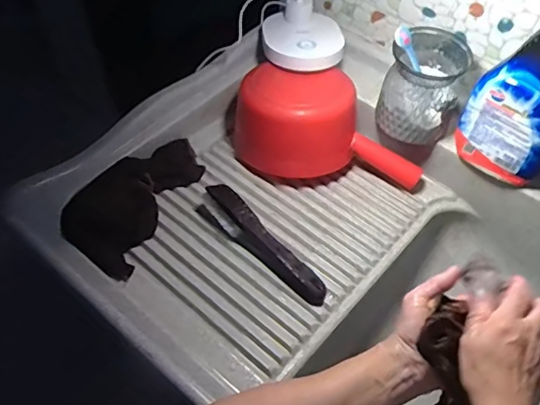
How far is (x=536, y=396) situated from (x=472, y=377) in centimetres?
5.5

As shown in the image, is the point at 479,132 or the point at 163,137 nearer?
the point at 479,132

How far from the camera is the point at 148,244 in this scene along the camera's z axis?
2.166ft

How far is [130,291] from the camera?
614mm

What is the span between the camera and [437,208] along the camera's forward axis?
0.752 metres

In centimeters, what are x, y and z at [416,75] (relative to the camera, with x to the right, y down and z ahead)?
(19.1, -16.6, 67.4)

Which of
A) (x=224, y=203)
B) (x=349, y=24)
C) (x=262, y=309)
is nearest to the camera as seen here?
(x=262, y=309)

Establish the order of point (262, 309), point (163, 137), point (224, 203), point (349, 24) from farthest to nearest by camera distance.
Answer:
point (349, 24) > point (163, 137) > point (224, 203) > point (262, 309)

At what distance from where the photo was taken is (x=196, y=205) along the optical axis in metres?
0.704

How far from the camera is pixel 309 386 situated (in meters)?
0.473

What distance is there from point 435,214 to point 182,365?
418mm

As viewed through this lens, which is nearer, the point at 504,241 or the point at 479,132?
the point at 479,132

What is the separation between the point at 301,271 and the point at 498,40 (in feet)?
1.312

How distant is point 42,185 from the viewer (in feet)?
2.163

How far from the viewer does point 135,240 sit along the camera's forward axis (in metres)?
0.659

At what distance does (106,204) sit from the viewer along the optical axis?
0.662m

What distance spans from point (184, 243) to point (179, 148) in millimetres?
153

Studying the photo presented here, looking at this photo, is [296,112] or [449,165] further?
[449,165]

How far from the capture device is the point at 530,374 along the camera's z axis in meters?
0.468

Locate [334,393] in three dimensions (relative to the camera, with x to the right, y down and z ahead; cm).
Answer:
(5.9, 17.5, 47.5)

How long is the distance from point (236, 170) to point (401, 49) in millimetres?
285

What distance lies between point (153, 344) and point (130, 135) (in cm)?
30.4

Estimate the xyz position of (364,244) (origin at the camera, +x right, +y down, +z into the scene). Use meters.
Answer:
(0.127, 0.057, 0.698)
